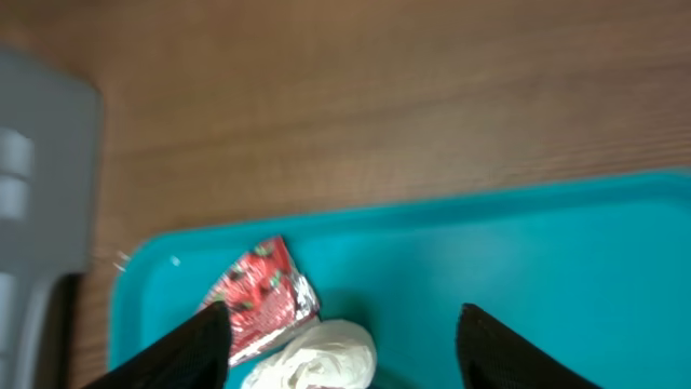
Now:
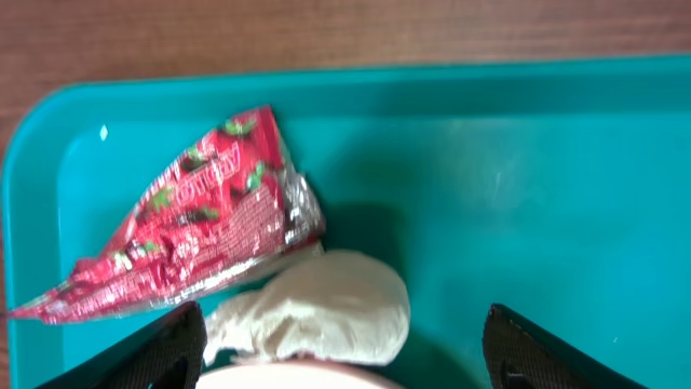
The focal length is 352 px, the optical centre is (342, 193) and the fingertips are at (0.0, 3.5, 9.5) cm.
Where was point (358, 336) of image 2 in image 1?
[342, 365]
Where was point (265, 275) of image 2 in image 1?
[284, 341]
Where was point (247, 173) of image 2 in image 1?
[270, 277]
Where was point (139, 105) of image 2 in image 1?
[201, 243]
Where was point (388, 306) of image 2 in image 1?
[357, 345]
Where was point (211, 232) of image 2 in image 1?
[249, 317]
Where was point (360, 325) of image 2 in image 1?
[342, 357]
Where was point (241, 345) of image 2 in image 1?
[273, 386]
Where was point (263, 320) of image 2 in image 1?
[286, 365]
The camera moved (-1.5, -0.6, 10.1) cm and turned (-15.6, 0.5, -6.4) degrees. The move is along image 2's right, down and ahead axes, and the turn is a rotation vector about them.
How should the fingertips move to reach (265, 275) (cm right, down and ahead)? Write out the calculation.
Match in image 1: (284, 341)
Lens distortion: small
Corrected for the turn = (284, 341) rotated by (15.6, -0.5, 6.4) degrees = (275, 231)
Parallax in y = 231 − 275 = -44 px
Pixels from centre = 231 − 193 = 38 px
Depth = (focal length × move down − pixels from centre × move ahead) / parallax = (352 × (-0.6) − 38 × 10.1) / (-44) = (-211.2 − 383.8) / (-44) = -595 / (-44) = 13.5 cm
Right of the camera = (x − centre x) × depth / focal length = (265 − 342) × 13.5 / 352 = -3.0 cm
Down from the camera = (y − centre y) × depth / focal length = (275 − 193) × 13.5 / 352 = 3.1 cm
From the fingertips = (right, down, depth) − fingertips = (-3.0, 3.1, 13.5) − (0.0, 3.5, 9.5) = (-3.0, -0.4, 4.0) cm
Between the fingers? no
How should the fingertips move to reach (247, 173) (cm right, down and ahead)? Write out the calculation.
Match in image 1: (270, 277)
Lens distortion: small
Corrected for the turn = (270, 277) rotated by (15.6, -0.5, 6.4) degrees = (265, 171)
Parallax in x = 265 − 247 = 18 px
Pixels from centre = 265 − 342 = -77 px
Depth = (focal length × move right − pixels from centre × move ahead) / parallax = (352 × (-1.5) − (-77) × 10.1) / 18 = (-528 − (-777.7)) / 18 = 249.7 / 18 = 13.9 cm
Right of the camera = (x − centre x) × depth / focal length = (247 − 342) × 13.9 / 352 = -3.8 cm
Down from the camera = (y − centre y) × depth / focal length = (173 − 193) × 13.9 / 352 = -0.8 cm
From the fingertips = (right, down, depth) − fingertips = (-3.8, -0.8, 13.9) − (0.0, 3.5, 9.5) = (-3.8, -4.3, 4.4) cm
Between the fingers? no
